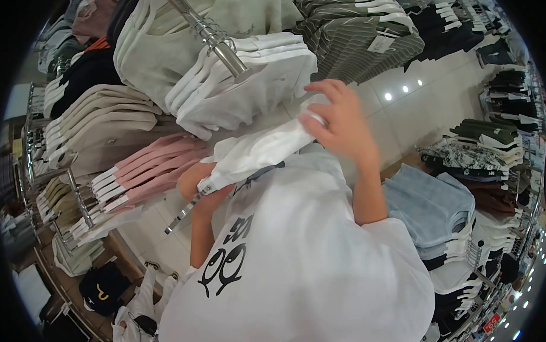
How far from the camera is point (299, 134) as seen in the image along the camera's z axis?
0.940 feet

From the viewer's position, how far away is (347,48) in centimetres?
54.7

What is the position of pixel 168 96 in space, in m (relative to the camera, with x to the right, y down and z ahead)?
(-0.310, -0.226, 0.452)

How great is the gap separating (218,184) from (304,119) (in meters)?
0.161

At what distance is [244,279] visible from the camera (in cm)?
18.1

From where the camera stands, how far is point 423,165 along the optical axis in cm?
107.7

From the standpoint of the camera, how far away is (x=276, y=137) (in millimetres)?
286

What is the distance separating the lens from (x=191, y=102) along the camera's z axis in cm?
44.1

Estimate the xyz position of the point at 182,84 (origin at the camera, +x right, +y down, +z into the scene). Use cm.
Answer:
(-24.8, -24.0, 42.1)

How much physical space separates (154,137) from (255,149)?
0.654 metres

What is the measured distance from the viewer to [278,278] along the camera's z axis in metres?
0.177

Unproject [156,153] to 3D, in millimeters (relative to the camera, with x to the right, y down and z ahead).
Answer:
(-401, -65, 544)

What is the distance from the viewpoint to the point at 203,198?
0.981 ft

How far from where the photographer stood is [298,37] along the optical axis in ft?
1.402

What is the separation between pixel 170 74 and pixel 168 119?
310mm

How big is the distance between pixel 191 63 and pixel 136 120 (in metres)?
0.276
